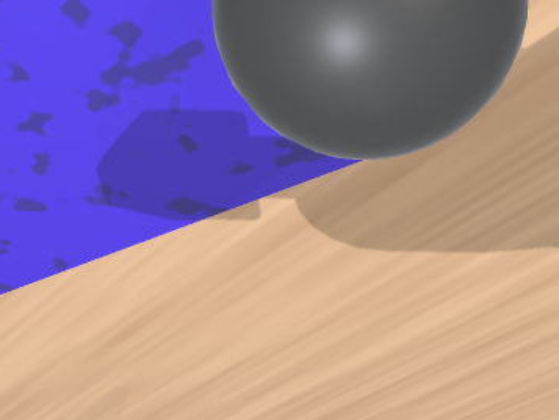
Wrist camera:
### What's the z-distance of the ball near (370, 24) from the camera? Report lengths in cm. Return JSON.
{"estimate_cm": 10.6}

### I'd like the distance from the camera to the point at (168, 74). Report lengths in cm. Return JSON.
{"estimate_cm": 16.4}

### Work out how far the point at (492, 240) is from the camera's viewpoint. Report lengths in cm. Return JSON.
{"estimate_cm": 20.8}

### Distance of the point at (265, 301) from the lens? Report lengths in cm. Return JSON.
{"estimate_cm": 22.7}

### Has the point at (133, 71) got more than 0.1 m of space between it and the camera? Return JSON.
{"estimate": true}

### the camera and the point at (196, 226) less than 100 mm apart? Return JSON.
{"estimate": false}

